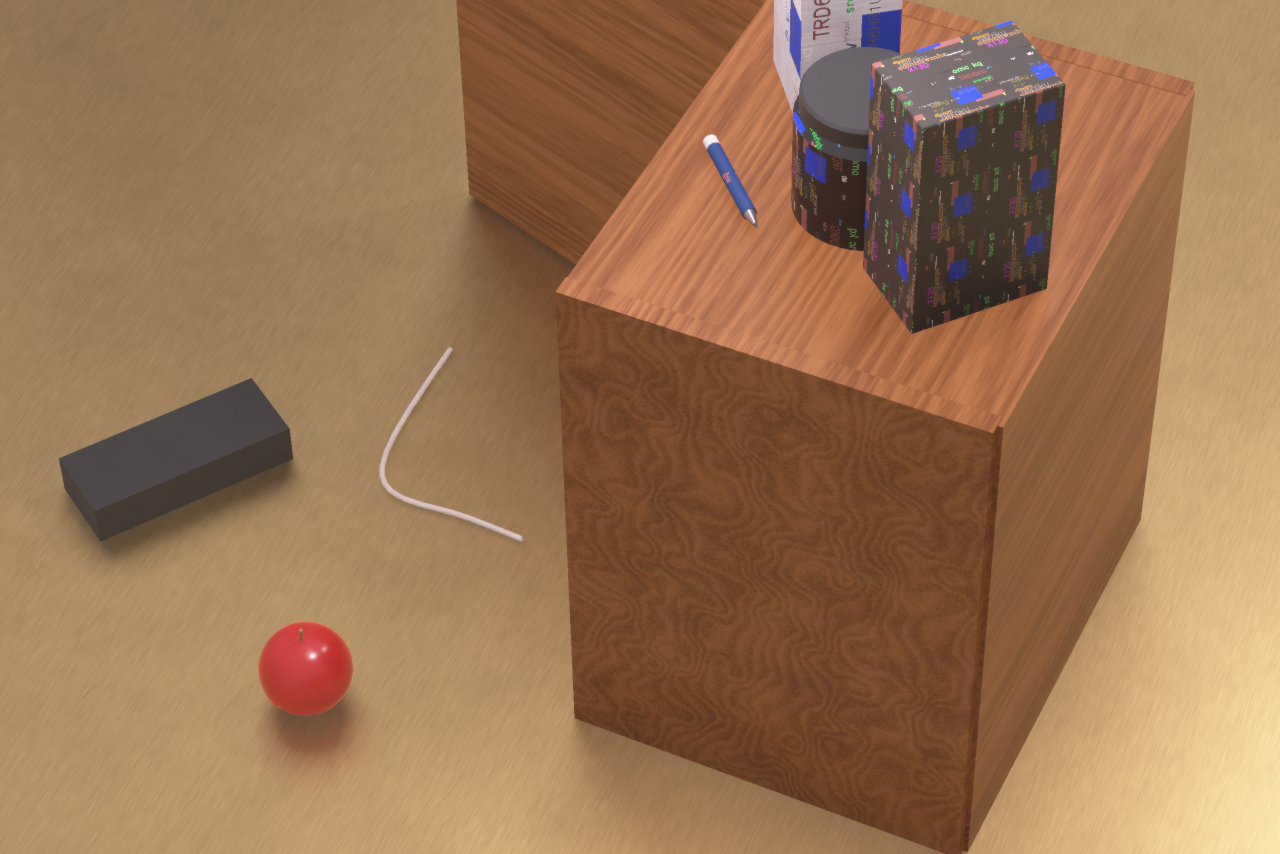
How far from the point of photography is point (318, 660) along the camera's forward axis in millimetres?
2393

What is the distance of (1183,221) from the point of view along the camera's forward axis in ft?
9.089

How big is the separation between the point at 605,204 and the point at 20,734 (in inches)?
23.71

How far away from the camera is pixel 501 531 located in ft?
8.348

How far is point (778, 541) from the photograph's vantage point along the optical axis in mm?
2200

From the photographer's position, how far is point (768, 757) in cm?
235.6

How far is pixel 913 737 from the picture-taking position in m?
2.271

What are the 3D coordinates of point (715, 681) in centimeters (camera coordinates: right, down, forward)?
(5.0, 16.8, 232.6)

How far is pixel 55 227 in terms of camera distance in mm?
2786

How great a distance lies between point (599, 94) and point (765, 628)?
0.507m

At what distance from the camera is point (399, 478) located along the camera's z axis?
258.8cm

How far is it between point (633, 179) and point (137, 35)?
55.3 cm

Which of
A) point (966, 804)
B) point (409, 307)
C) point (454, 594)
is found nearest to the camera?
point (966, 804)

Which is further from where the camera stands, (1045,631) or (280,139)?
(280,139)

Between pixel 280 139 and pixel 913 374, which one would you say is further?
pixel 280 139

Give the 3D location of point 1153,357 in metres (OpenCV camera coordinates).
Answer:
(0.351, -0.047, 2.405)

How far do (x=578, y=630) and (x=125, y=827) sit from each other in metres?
0.332
